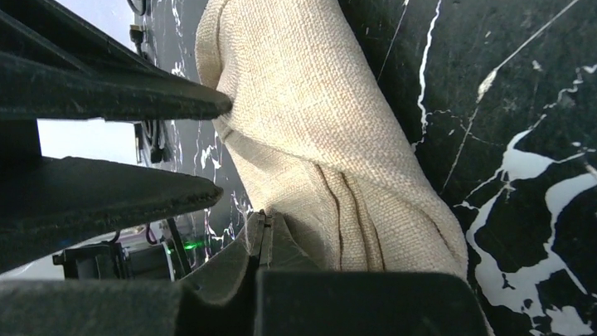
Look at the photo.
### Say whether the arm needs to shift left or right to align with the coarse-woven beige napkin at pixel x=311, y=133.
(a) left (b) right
b

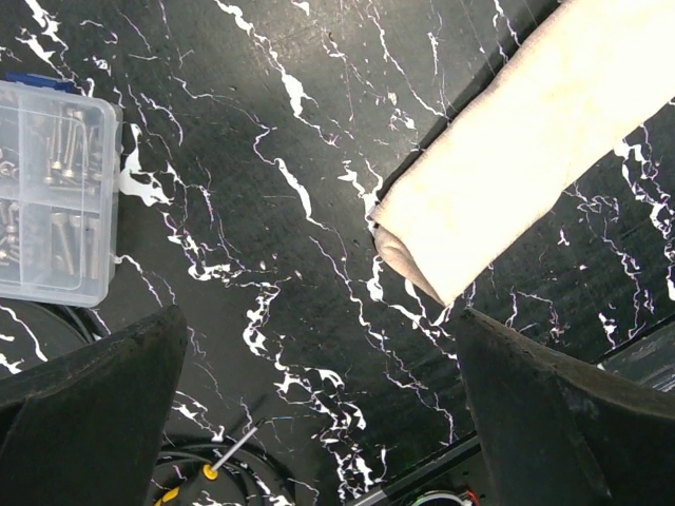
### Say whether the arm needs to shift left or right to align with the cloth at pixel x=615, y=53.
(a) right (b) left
a

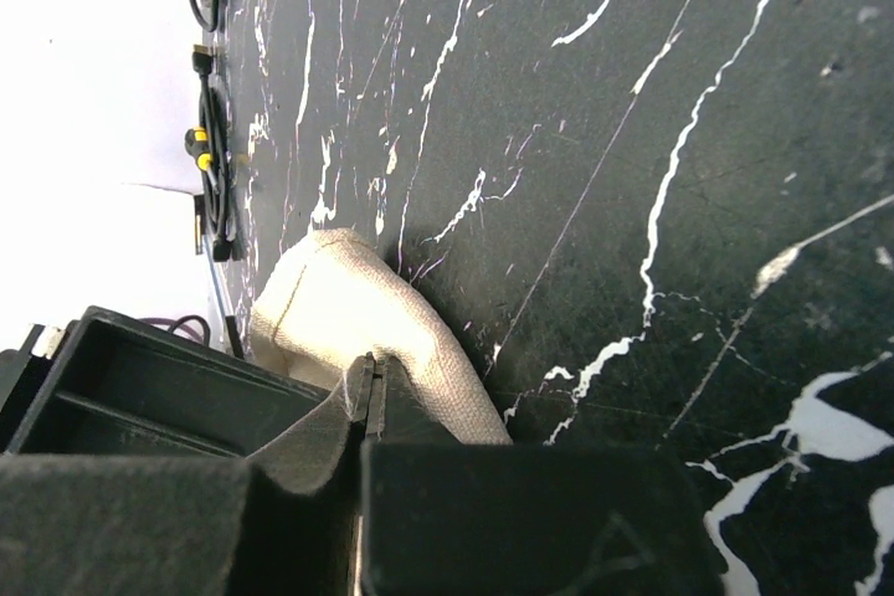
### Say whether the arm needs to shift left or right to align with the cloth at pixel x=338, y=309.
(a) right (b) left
b

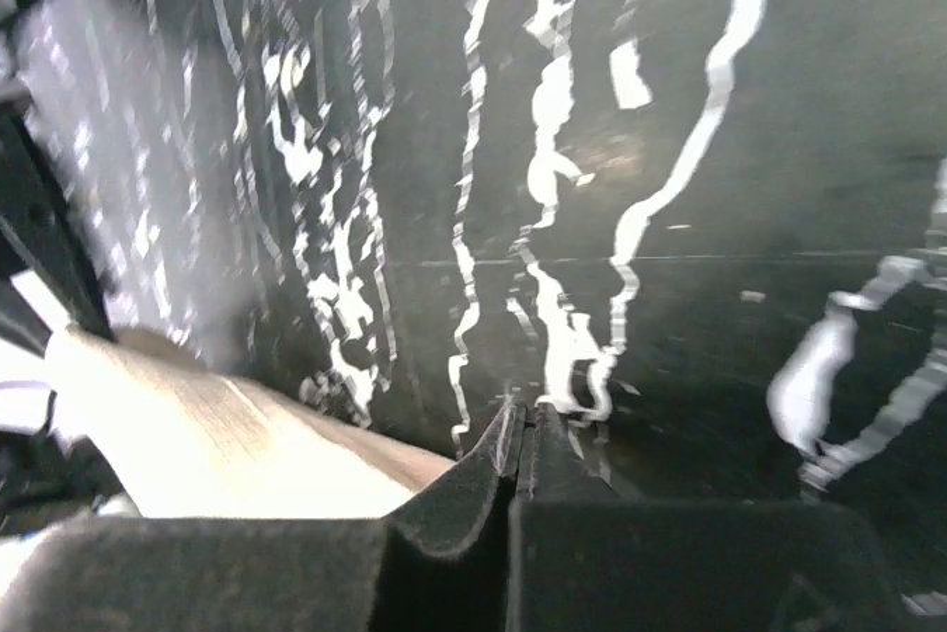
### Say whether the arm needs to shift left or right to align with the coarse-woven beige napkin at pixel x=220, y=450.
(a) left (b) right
a

